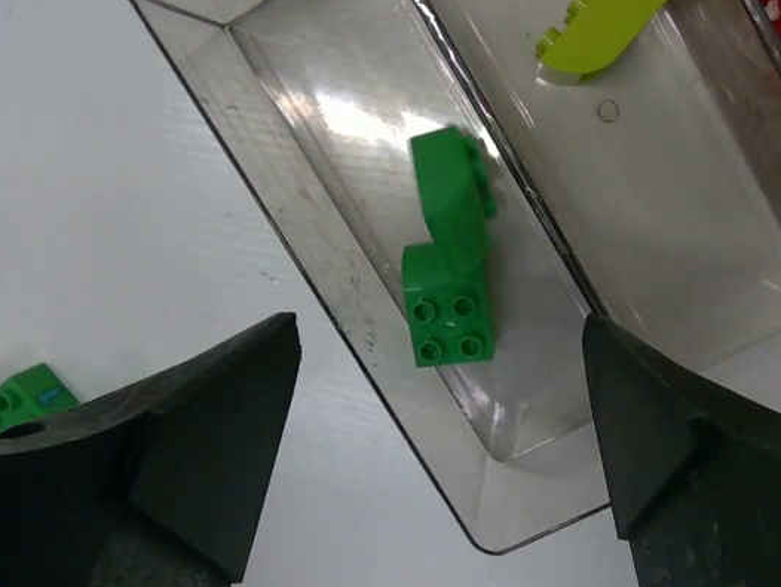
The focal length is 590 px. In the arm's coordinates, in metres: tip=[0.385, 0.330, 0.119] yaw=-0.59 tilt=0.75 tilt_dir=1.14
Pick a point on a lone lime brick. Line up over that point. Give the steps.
Lone lime brick: at (605, 11)
Where the gripper would land: (475, 278)
Error right in the picture: about 0.044 m
Error up in the picture: about 0.092 m
Picture right, in the arm's axes = (cos(yaw), sin(yaw)) = (cos(-0.59), sin(-0.59)) = (0.831, -0.556)
Picture up, in the arm's axes = (-sin(yaw), cos(yaw)) = (0.556, 0.831)
Move = error right * picture right + error up * picture up = 0.044 * (0.831, -0.556) + 0.092 * (0.556, 0.831) = (0.088, 0.052) m
Target = tip + move = (0.385, 0.330) + (0.088, 0.052) = (0.473, 0.382) m
Distance to move = sqrt(0.088^2 + 0.052^2) = 0.102 m
Lined up before moving (within 0.02 m)? 0.102 >= 0.02, so no
